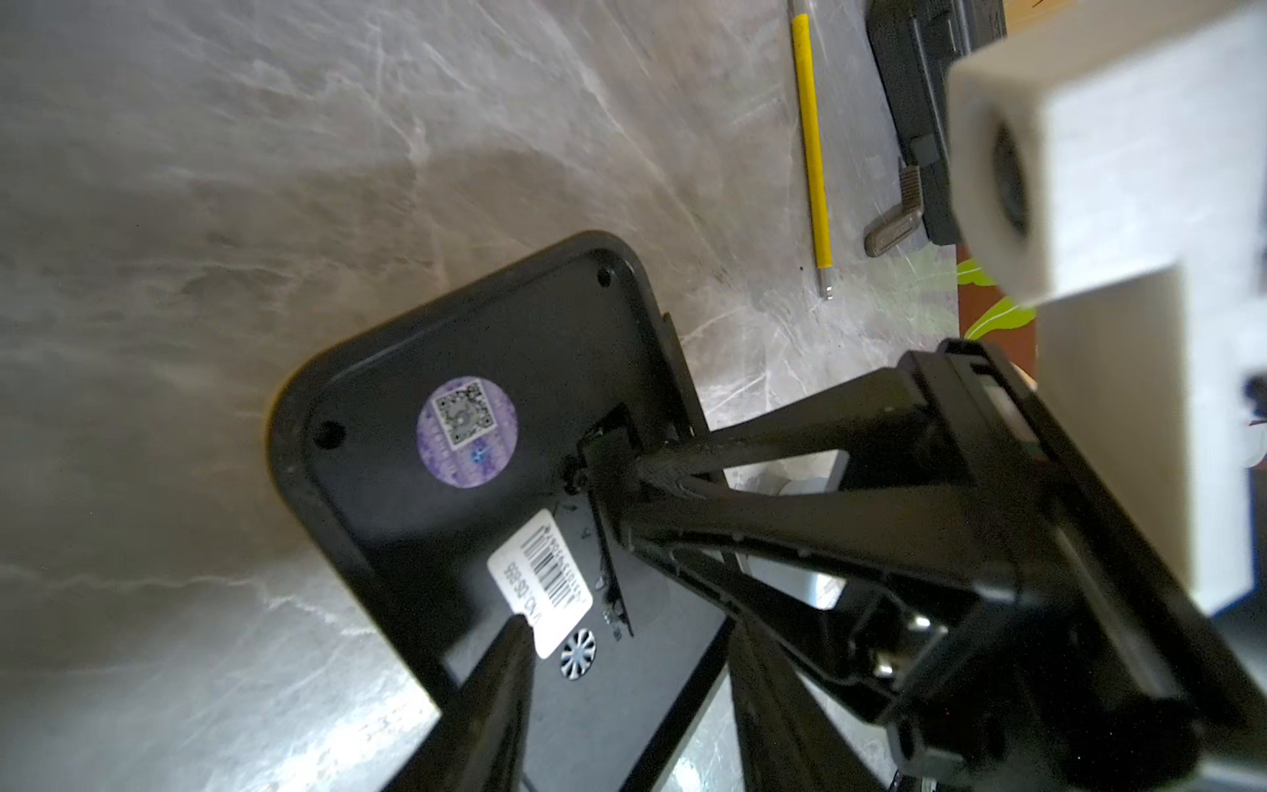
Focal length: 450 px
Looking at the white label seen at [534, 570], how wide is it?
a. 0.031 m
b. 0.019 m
b

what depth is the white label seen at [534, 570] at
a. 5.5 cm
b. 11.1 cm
b

